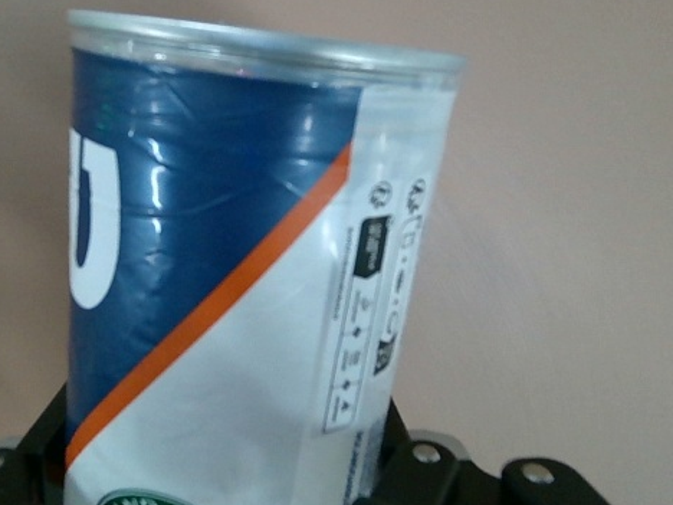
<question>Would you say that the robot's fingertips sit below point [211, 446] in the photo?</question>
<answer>no</answer>
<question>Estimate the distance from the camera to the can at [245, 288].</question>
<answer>about 3.7 inches</answer>
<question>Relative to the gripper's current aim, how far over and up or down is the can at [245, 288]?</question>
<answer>right by 0.3 inches and up by 2.0 inches</answer>
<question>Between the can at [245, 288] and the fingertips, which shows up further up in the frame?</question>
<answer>the can at [245, 288]</answer>
